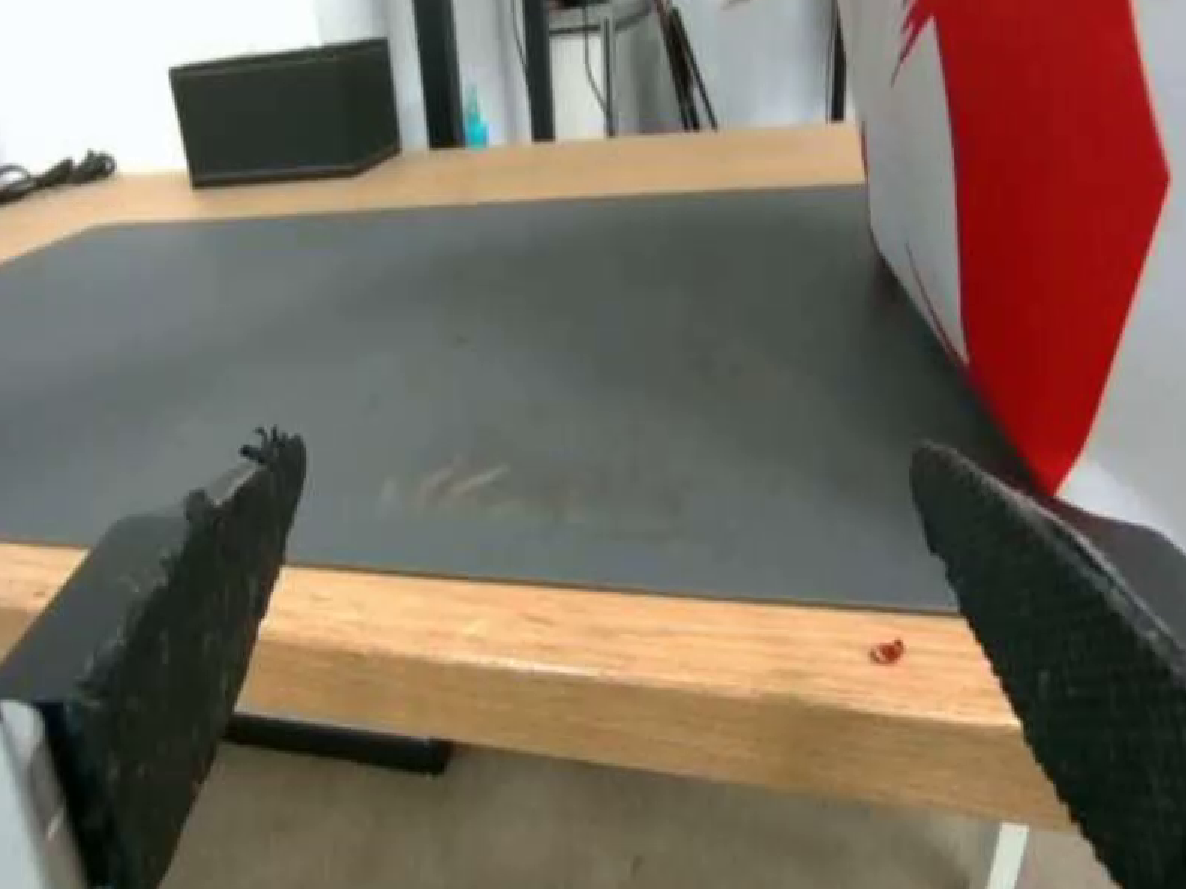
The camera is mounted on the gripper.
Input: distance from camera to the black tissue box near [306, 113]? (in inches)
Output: 29.3
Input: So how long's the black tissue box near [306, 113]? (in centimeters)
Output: 22.6
